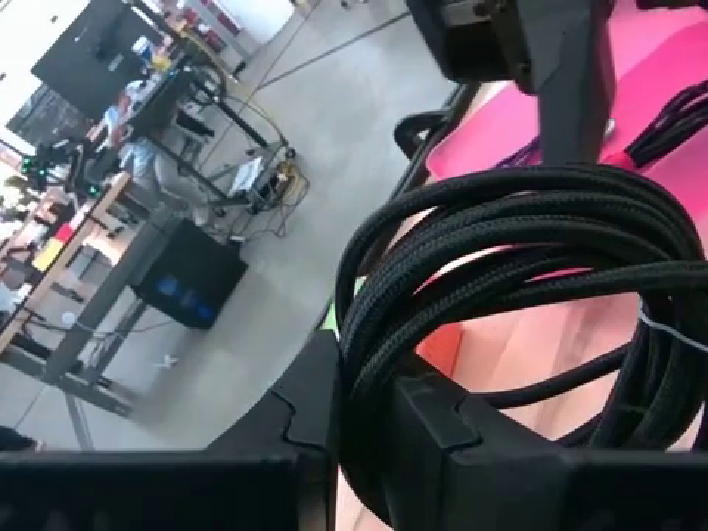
(1) The coil near (528, 280) — depth?
Solution: The camera is 0.09 m from the coil near (528, 280).
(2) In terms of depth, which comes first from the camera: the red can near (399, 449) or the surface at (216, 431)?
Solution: I can't answer that: there isn't a red can in the photo.
(3) Check: the surface at (264, 412) nearer than 0.089 m to camera?
Solution: Yes.
